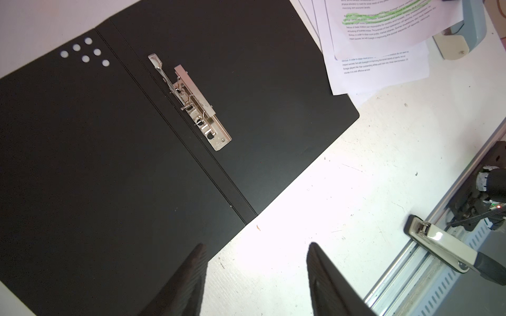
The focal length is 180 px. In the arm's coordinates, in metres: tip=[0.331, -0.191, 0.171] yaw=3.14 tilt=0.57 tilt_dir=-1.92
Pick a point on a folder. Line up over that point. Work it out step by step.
Folder: at (109, 164)
Where the gripper would land: (228, 201)
Gap right in the picture ≈ -0.146 m
Gap up in the picture ≈ 0.050 m
Picture right, in the arm's axes = (cos(yaw), sin(yaw)) = (cos(3.14), sin(3.14)) = (-1.000, 0.002)
Picture up, in the arm's axes = (-sin(yaw), cos(yaw)) = (-0.002, -1.000)
Move = gap right * picture right + gap up * picture up = -0.146 * (-1.000, 0.002) + 0.050 * (-0.002, -1.000) = (0.146, -0.050) m
Target = tip + move = (0.331, -0.191) + (0.146, -0.050) = (0.477, -0.241) m
Distance to move = sqrt(0.146^2 + (-0.050)^2) = 0.154 m
Lined up to begin with (within 0.02 m)? 0.154 >= 0.02, so no
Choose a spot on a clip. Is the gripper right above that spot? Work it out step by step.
Clip: at (191, 104)
Where the gripper would land: (228, 201)
Gap right in the picture ≈ -0.050 m
Gap up in the picture ≈ 0.126 m
Picture right, in the arm's axes = (cos(yaw), sin(yaw)) = (cos(3.14), sin(3.14)) = (-1.000, 0.002)
Picture up, in the arm's axes = (-sin(yaw), cos(yaw)) = (-0.002, -1.000)
Move = gap right * picture right + gap up * picture up = -0.050 * (-1.000, 0.002) + 0.126 * (-0.002, -1.000) = (0.050, -0.126) m
Target = tip + move = (0.331, -0.191) + (0.050, -0.126) = (0.381, -0.317) m
Distance to move = sqrt(0.050^2 + (-0.126)^2) = 0.136 m
Lined up (within 0.02 m)? 0.136 >= 0.02, so no
